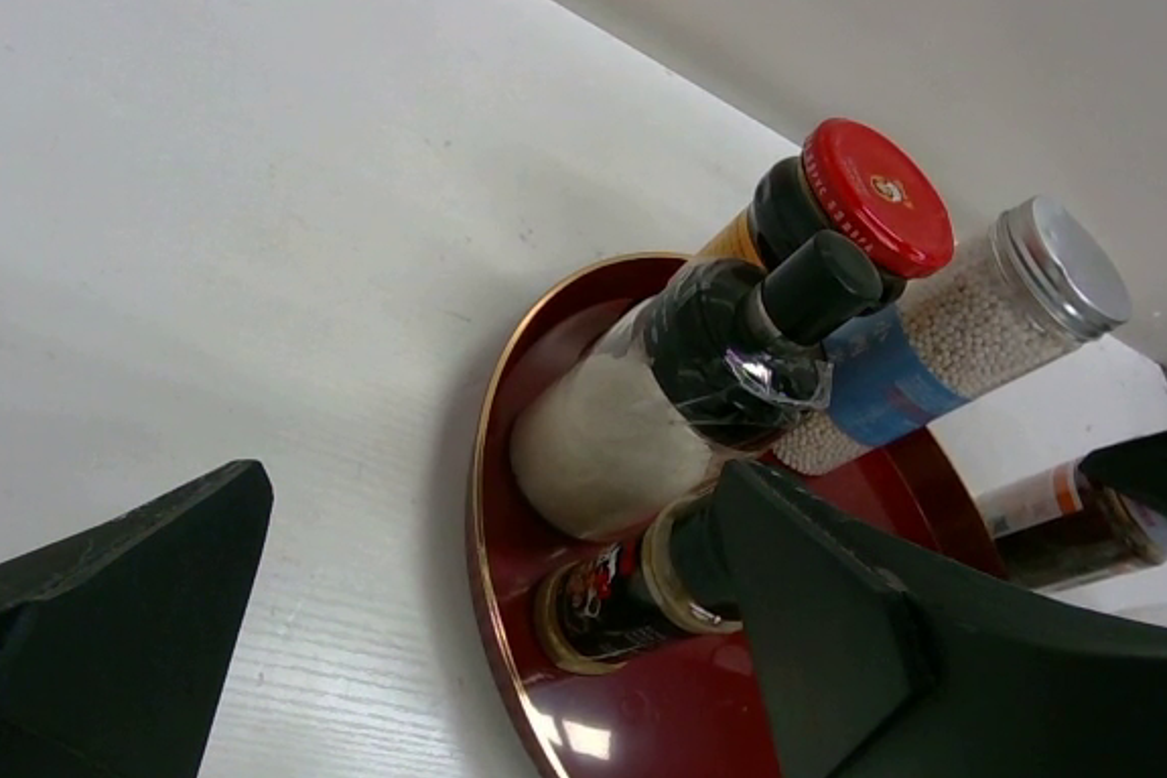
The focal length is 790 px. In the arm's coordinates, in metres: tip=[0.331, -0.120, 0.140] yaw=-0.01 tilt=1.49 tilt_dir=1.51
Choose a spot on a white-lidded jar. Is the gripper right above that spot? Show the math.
White-lidded jar: at (1032, 289)
Where the gripper would land: (291, 650)
Offset right in the picture ≈ 0.209 m
Offset up in the picture ≈ 0.121 m
Picture right, in the arm's axes = (cos(yaw), sin(yaw)) = (cos(-0.01), sin(-0.01)) = (1.000, -0.010)
Picture up, in the arm's axes = (-sin(yaw), cos(yaw)) = (0.010, 1.000)
Move = offset right × picture right + offset up × picture up = 0.209 × (1.000, -0.010) + 0.121 × (0.010, 1.000) = (0.210, 0.119) m
New position = tip + move = (0.331, -0.120) + (0.210, 0.119) = (0.541, -0.001) m
Length of the move = √(0.210² + 0.119²) = 0.241 m
Lined up (within 0.02 m)? 0.241 ≥ 0.02, so no
